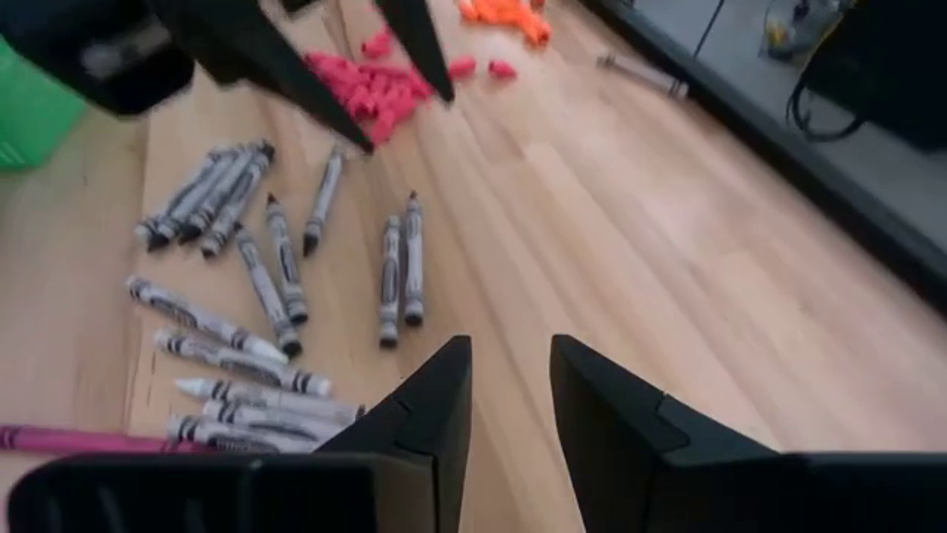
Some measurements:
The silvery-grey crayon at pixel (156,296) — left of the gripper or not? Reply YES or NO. YES.
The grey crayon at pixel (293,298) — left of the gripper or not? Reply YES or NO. YES.
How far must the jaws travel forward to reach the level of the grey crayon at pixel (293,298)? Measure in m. 0.111 m.
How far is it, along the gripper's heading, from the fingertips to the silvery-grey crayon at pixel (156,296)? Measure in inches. 4.2 in.
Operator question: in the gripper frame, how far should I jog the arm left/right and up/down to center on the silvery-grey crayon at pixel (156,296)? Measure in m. 0.158 m to the left, then 0.035 m down.
